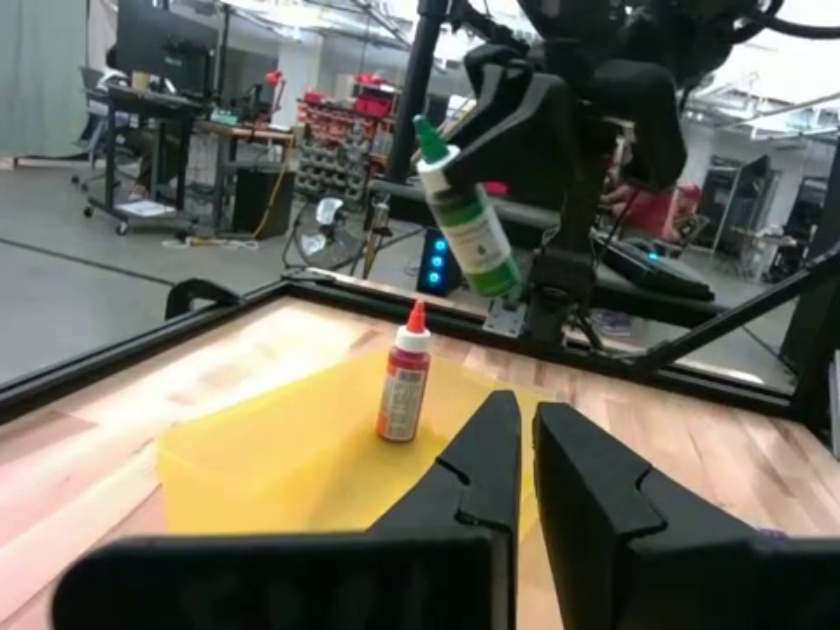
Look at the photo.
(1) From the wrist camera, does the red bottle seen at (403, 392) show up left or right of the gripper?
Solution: left
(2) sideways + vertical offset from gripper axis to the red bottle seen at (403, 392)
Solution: left: 3.0 inches, down: 6.4 inches
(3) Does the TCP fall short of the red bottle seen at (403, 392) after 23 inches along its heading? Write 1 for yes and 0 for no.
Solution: 0
